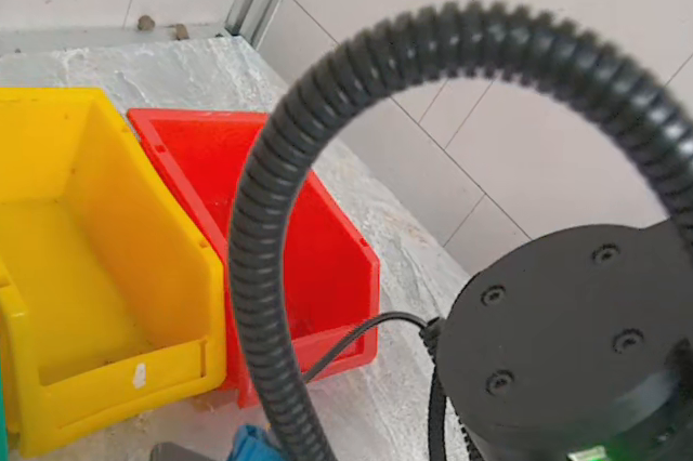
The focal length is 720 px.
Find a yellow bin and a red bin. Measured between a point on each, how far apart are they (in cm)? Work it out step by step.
Yellow bin: at (94, 265), depth: about 44.7 cm
Red bin: at (340, 265), depth: about 48.8 cm
Difference across the image: about 14.9 cm
Depth difference = 48.8 - 44.7 = 4.1 cm
Total distance = sqrt(difference across the image^2 + depth difference^2) = sqrt(14.9^2 + 4.1^2) = 15.5 cm
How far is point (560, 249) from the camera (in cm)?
17.4
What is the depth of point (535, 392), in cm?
15.0
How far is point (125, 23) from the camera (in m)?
0.662
